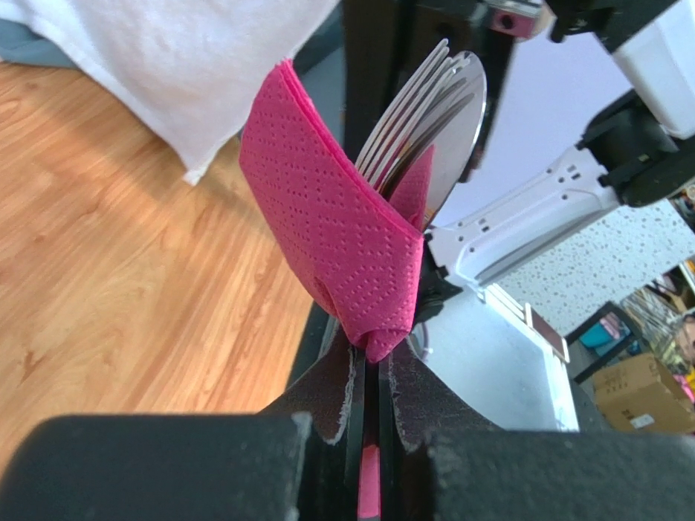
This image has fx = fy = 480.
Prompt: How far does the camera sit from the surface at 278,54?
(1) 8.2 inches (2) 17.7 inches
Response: 2

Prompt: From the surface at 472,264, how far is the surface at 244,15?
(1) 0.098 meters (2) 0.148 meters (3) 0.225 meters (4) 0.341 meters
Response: 4

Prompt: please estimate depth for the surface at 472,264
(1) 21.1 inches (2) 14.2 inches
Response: 1

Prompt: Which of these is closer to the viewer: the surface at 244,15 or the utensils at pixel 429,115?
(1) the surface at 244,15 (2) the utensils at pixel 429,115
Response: 2

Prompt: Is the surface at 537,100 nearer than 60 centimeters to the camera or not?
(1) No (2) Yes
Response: 1

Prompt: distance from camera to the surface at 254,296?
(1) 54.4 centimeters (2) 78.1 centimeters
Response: 1

